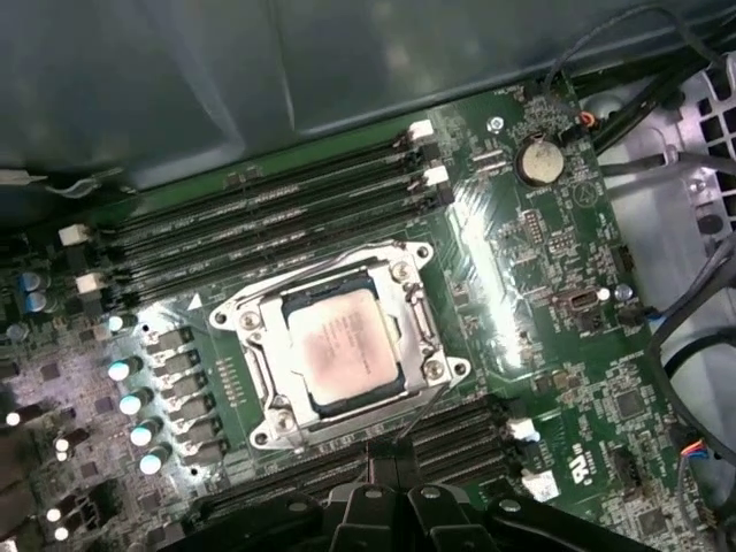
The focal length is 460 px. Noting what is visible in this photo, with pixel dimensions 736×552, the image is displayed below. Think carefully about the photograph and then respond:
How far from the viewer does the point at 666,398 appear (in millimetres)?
212

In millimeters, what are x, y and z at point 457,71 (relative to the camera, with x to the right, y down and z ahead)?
(37, -84, 184)

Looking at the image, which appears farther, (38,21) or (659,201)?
(659,201)

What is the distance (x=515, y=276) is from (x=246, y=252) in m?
0.12

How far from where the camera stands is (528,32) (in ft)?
0.55

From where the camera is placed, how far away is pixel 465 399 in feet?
0.69

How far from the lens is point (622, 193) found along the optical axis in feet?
0.77

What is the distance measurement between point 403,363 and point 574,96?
151mm

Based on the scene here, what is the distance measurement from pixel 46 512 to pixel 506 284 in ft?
0.73

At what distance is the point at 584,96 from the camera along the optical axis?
23.4cm

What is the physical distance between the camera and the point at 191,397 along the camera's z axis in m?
0.20

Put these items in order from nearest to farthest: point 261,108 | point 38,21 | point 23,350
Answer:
1. point 38,21
2. point 261,108
3. point 23,350

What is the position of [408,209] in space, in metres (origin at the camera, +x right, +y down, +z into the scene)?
(0.019, -0.031, 0.203)

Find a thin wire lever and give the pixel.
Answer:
(427, 405)

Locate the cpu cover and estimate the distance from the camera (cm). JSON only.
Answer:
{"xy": [407, 330], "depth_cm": 20.1}

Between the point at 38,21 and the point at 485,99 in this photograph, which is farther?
the point at 485,99

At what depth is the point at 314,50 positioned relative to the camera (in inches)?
5.25

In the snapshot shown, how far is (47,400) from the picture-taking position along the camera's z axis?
0.629 feet

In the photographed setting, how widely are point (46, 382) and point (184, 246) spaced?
0.268 ft
